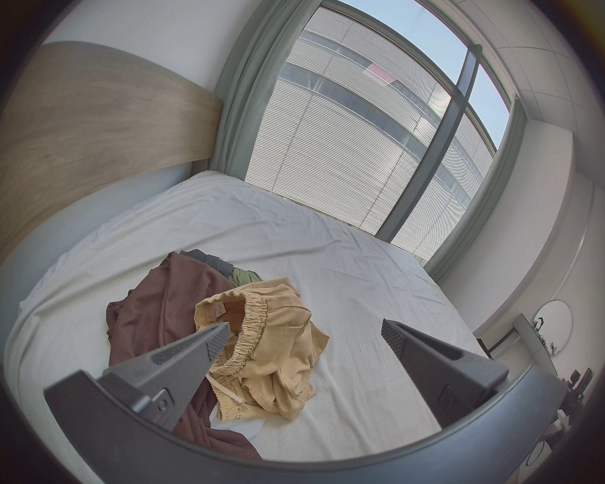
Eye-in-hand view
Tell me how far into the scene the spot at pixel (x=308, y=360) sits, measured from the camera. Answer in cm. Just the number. 27.3
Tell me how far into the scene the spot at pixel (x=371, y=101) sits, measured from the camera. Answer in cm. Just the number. 94.2
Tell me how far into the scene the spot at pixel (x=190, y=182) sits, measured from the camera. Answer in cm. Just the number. 70.9
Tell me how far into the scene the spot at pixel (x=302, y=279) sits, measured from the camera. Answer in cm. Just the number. 51.5
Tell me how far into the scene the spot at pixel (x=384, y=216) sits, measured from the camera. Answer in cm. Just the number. 145.0
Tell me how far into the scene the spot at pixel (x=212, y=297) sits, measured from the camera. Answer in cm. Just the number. 21.9
